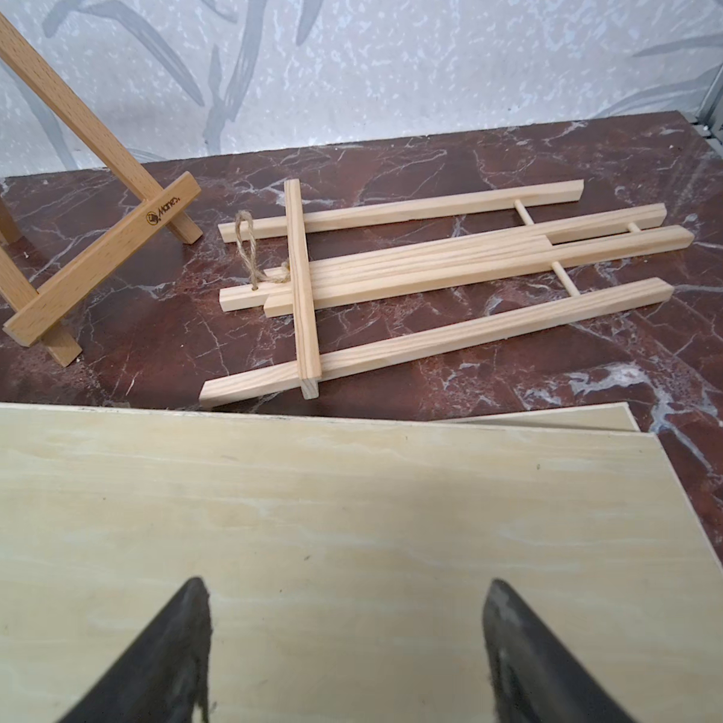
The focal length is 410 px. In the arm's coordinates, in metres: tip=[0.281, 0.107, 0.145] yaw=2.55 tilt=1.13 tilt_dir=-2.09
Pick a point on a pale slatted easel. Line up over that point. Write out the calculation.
Pale slatted easel: at (40, 307)
Where the gripper would land: (381, 654)
Error right in the picture ≈ -0.233 m
Error up in the picture ≈ 0.189 m
Picture right, in the arm's axes = (cos(yaw), sin(yaw)) = (cos(2.55), sin(2.55)) = (-0.830, 0.558)
Picture up, in the arm's axes = (-sin(yaw), cos(yaw)) = (-0.558, -0.830)
Move = error right · picture right + error up · picture up = -0.233 · (-0.830, 0.558) + 0.189 · (-0.558, -0.830) = (0.088, -0.287) m
Goal = tip + move = (0.281, 0.107) + (0.088, -0.287) = (0.369, -0.180) m
Distance to move = √(0.088² + (-0.287)²) = 0.300 m
Lined up already (within 0.02 m)? 0.300 ≥ 0.02, so no
